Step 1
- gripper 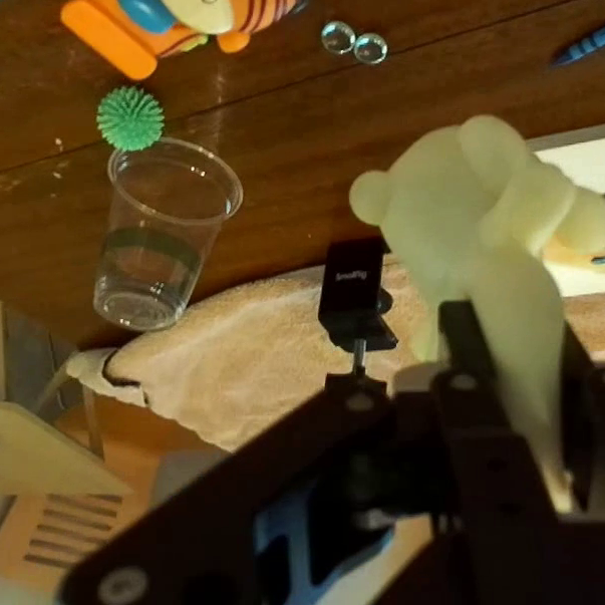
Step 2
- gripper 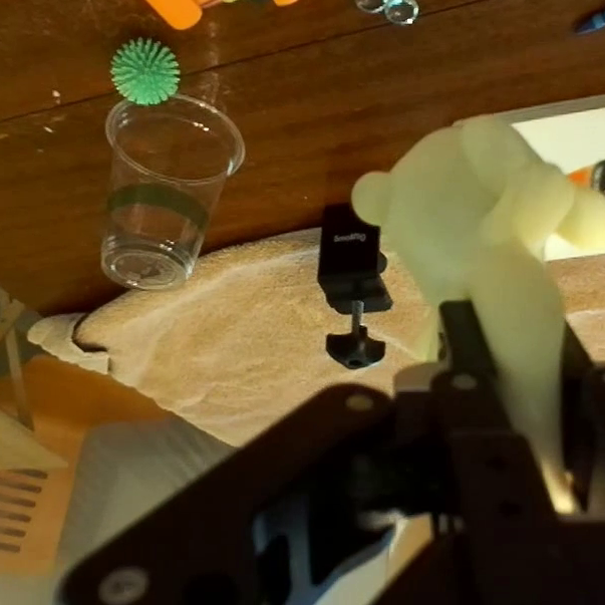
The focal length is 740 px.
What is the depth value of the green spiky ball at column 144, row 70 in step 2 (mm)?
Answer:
427
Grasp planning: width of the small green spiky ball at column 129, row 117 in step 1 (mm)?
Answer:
39
